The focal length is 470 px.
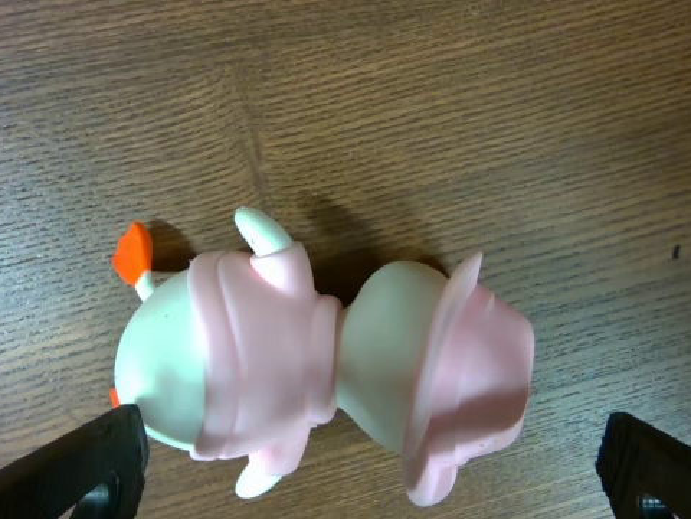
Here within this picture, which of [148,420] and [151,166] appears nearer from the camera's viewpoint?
[148,420]

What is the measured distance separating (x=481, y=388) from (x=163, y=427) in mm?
74

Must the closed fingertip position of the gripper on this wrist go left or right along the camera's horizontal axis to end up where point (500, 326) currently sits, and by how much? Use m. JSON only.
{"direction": "right", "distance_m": 0.030}

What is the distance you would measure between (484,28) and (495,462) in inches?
5.80

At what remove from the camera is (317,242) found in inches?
5.90

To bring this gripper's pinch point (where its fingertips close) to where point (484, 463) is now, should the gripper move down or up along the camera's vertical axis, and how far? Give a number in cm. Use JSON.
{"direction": "down", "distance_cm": 3.8}

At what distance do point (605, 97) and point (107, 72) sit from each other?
0.157 m

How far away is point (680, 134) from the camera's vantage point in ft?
0.501

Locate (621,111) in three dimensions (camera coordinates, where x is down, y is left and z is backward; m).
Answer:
(-0.050, -0.094, -0.151)

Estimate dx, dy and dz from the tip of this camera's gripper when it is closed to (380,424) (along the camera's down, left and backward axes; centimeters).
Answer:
(0.5, -0.1, -1.7)

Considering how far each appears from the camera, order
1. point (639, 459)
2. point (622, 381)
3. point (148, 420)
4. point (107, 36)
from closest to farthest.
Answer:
1. point (639, 459)
2. point (148, 420)
3. point (107, 36)
4. point (622, 381)

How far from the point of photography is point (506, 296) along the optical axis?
0.510 ft

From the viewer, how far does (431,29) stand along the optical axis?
14.4cm

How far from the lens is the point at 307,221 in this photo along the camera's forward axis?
0.489 feet

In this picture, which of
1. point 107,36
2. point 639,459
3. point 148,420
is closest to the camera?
point 639,459

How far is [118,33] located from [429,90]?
93mm

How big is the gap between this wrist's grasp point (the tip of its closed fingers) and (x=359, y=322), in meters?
0.030

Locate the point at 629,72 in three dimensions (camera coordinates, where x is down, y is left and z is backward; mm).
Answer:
(-63, -96, -149)

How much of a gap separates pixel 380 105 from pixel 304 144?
0.027 metres

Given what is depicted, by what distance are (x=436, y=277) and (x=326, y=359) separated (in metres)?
0.036

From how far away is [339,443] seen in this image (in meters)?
0.158

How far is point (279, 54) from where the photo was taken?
0.468ft

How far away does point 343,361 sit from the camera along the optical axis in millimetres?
117

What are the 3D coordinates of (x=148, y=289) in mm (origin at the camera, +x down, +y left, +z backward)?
(8, 53, -132)

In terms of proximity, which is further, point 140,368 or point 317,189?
point 317,189

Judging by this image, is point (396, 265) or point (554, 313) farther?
point (554, 313)

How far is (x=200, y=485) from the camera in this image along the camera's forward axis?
0.515ft
